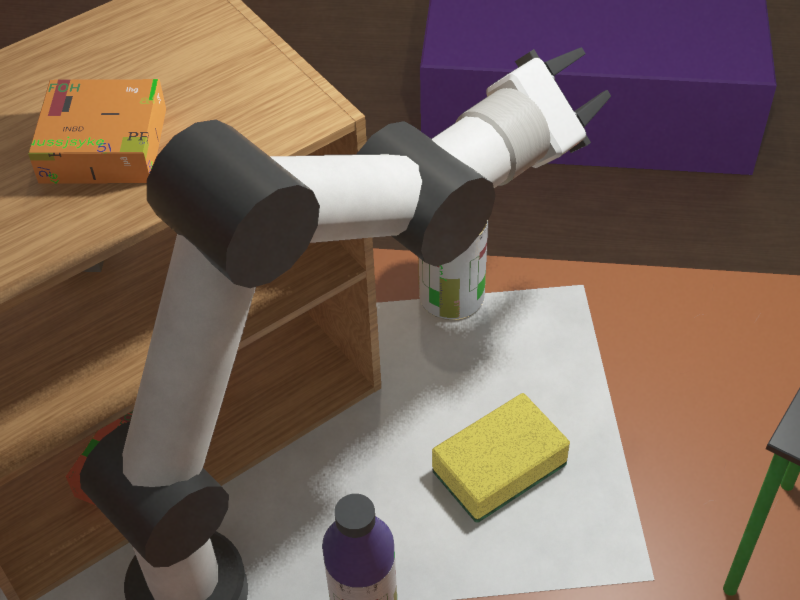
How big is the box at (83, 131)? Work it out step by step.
Physical size: about 8.7 cm
Edge pixels: (35, 131), (161, 131)
Size in the image = 161 - 35 = 126 px
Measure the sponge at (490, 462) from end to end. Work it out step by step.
Physical size: about 11.0 cm
Edge pixels: (448, 490), (551, 422)
Size in the image = sqrt((551 - 448)^2 + (490 - 422)^2) = 123 px
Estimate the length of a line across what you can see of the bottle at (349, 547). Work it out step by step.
Physical size: about 5.4 cm
Edge pixels: (322, 549), (393, 545)
Size in the image = sqrt((393 - 322)^2 + (549 - 545)^2) = 71 px
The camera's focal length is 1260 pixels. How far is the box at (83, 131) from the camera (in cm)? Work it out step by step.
Depth = focal length * physical size / size in the image = 1260 * 8.7 / 126 = 87.0 cm
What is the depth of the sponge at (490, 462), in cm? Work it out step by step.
Depth = focal length * physical size / size in the image = 1260 * 11.0 / 123 = 112.7 cm
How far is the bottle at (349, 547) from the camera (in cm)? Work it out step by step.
Depth = focal length * physical size / size in the image = 1260 * 5.4 / 71 = 95.8 cm
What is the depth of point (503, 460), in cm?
110.6
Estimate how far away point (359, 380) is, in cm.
120.0
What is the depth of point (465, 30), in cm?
241.1
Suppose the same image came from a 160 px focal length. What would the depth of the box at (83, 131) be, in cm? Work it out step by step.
Depth = focal length * physical size / size in the image = 160 * 8.7 / 126 = 11.0 cm
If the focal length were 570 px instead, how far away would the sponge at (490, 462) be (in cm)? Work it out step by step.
Depth = focal length * physical size / size in the image = 570 * 11.0 / 123 = 51.0 cm
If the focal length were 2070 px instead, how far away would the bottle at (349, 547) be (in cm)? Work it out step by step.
Depth = focal length * physical size / size in the image = 2070 * 5.4 / 71 = 157.4 cm
